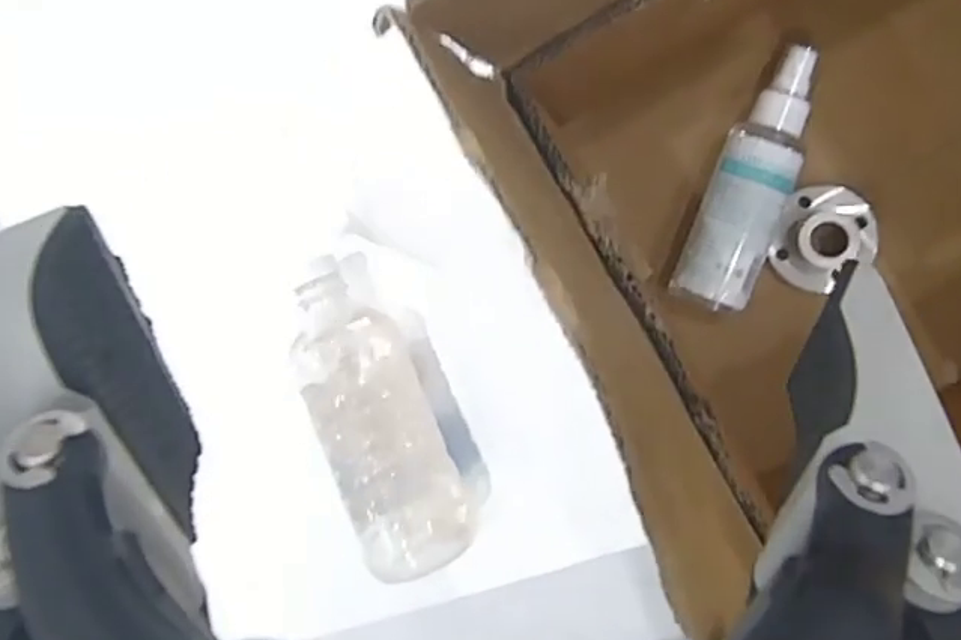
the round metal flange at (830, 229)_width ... 50 mm
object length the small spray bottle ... 141 mm
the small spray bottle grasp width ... 39 mm
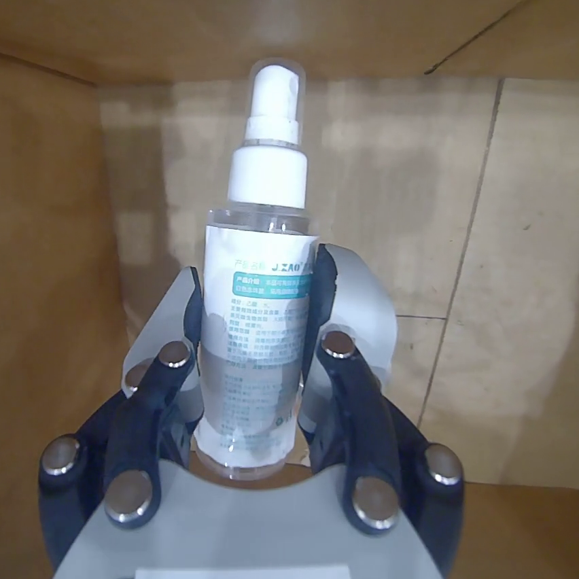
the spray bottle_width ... 35 mm
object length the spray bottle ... 146 mm
